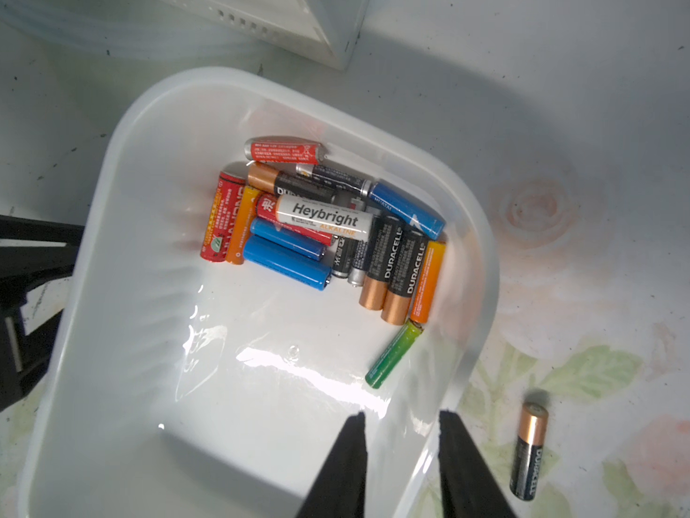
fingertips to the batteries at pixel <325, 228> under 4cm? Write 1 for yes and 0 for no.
0
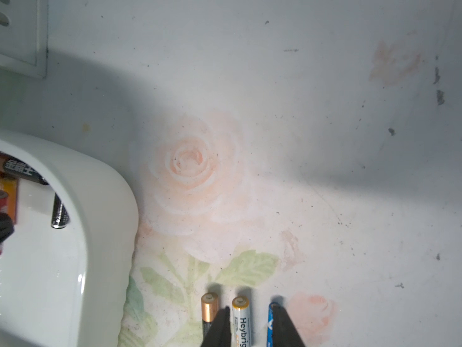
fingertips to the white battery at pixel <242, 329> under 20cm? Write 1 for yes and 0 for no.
1
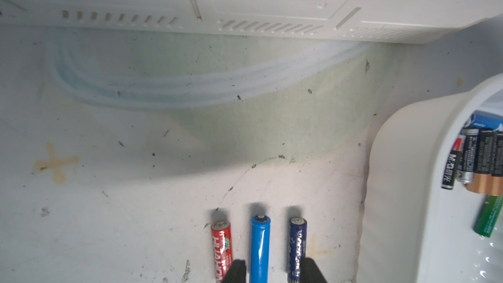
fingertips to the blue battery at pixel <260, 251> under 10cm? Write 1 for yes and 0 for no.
1
